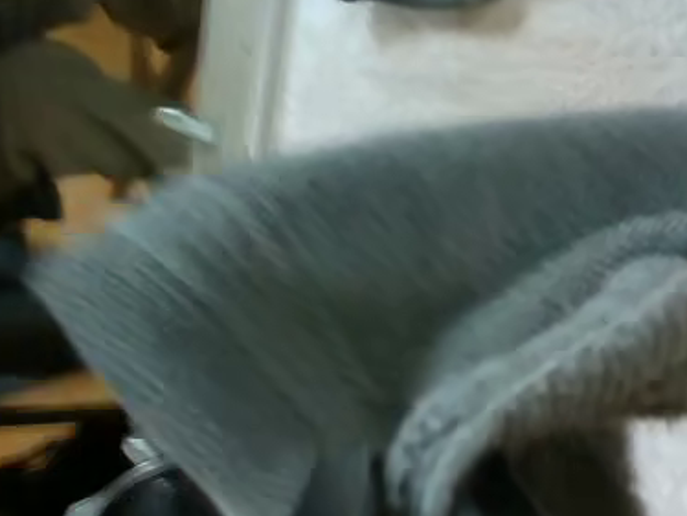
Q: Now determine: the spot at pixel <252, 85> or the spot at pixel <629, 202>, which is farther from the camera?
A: the spot at pixel <252, 85>
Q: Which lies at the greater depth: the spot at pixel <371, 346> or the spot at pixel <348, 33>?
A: the spot at pixel <348, 33>
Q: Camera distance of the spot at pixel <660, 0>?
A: roughly 0.472 metres
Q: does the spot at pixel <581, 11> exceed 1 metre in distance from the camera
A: no
